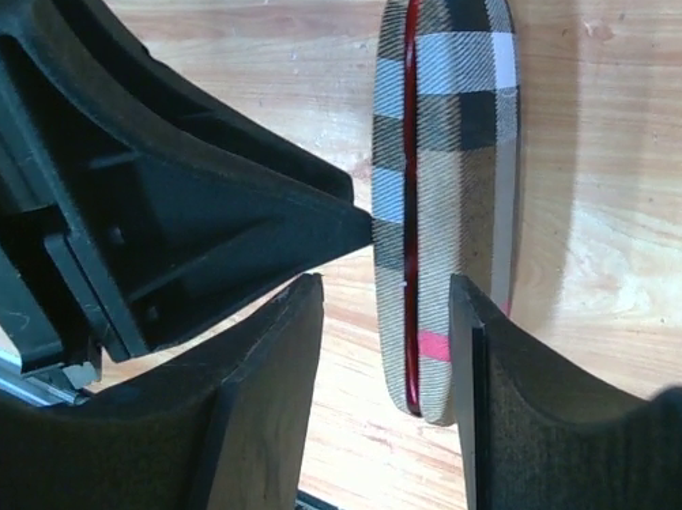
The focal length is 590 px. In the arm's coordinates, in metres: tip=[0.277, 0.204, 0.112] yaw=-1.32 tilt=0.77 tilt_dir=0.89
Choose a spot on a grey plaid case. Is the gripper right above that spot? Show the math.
Grey plaid case: pixel (466, 40)
Spot straight below the gripper: (447, 249)
Offset right in the image ≈ 0.001 m
Offset up in the image ≈ 0.062 m
Image right, in the arm's axes = (cos(yaw), sin(yaw)) = (cos(-1.32), sin(-1.32)) = (0.248, -0.969)
Image up, in the arm's axes = (-sin(yaw), cos(yaw)) = (0.969, 0.248)
Move = offset right × image right + offset up × image up = 0.001 × (0.248, -0.969) + 0.062 × (0.969, 0.248) = (0.060, 0.014) m
Goal = tip + move = (0.277, 0.204) + (0.060, 0.014) = (0.337, 0.218) m
Length of the move = √(0.060² + 0.014²) = 0.062 m
Lined up (within 0.02 m)? 0.062 ≥ 0.02, so no
